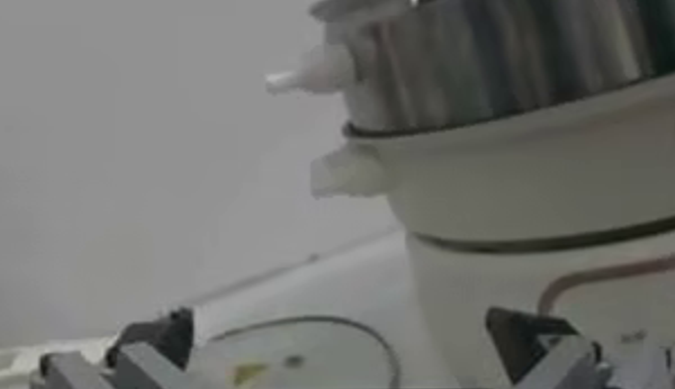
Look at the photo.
**What's the distance to point (x=471, y=192) from the camera position? No need to be exact.**
From the lens, point (x=471, y=192) is about 33 centimetres away.

**Say whether point (x=106, y=302) sits closer to the lens than point (x=604, y=14) does. Answer yes or no.**
no

**Point (x=446, y=255) nearer to the lens than point (x=217, y=149)? Answer yes or no.**
yes

**From the camera, how far is point (x=232, y=133)? No need to be exact.**
Point (x=232, y=133) is at a depth of 72 centimetres.

